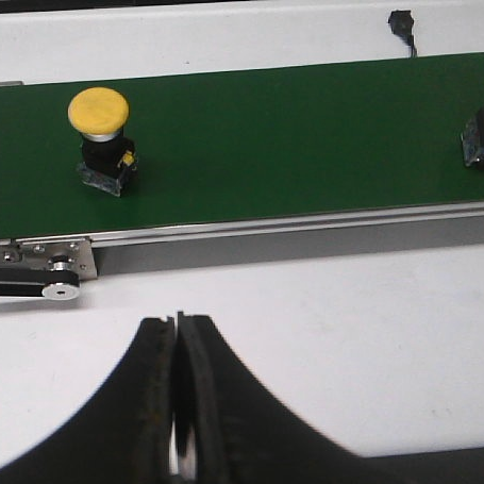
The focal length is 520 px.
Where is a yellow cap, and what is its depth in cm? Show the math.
Pixel: (100, 111)
Edges: (68, 111), (128, 111)
Size in pixels = 128 − 68 = 60 px
Actual size ≈ 3.8 cm
Distance = focal length × actual size ÷ size in pixels = 520 × 3.8 ÷ 60 = 32.9 cm
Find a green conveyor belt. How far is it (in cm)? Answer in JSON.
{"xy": [237, 146], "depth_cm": 40.7}
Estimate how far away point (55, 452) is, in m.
0.066
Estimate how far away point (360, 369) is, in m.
0.392
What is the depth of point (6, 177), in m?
0.394
